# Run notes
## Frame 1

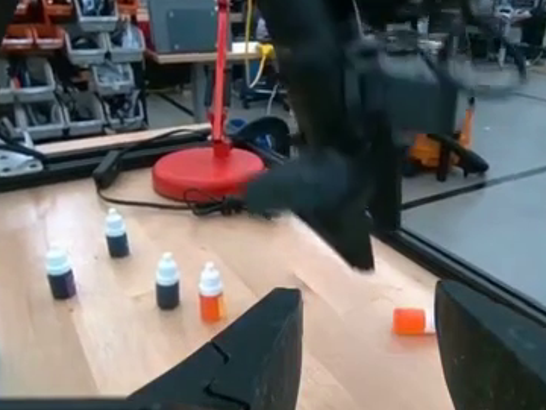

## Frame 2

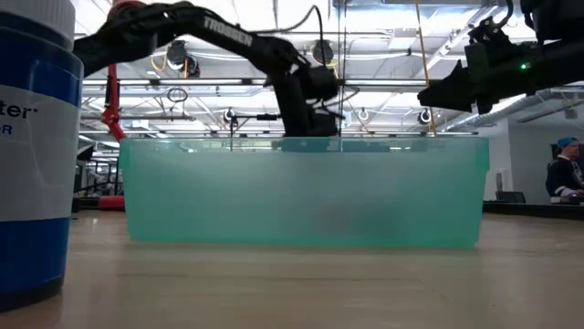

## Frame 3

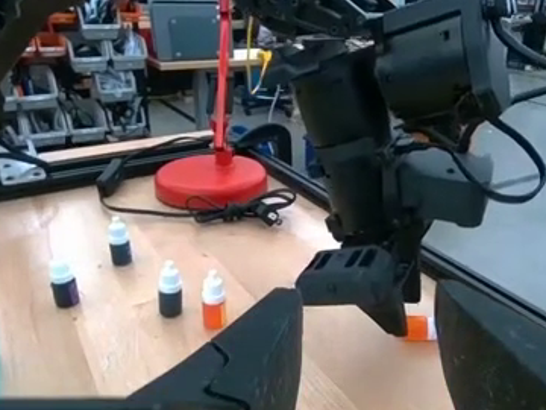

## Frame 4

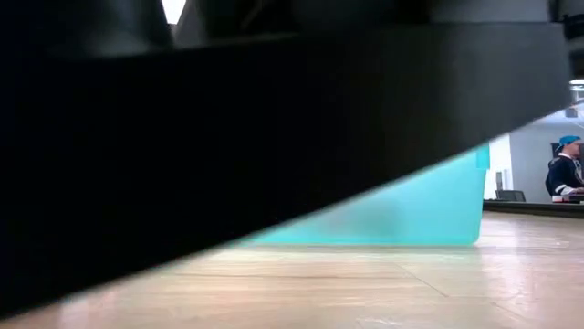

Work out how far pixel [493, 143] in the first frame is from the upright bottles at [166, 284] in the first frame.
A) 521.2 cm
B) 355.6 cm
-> B)
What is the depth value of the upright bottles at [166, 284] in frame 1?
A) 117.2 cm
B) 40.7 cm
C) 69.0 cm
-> B)
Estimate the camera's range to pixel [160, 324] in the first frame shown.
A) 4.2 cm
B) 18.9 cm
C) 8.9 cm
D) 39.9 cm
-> D)
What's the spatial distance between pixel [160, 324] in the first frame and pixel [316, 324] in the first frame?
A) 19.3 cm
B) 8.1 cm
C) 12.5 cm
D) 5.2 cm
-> C)
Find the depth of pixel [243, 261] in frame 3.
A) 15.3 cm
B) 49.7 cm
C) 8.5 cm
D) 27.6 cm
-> B)
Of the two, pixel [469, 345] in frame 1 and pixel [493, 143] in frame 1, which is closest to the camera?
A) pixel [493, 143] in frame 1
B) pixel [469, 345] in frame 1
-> B)
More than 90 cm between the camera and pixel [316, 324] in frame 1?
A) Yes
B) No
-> B)
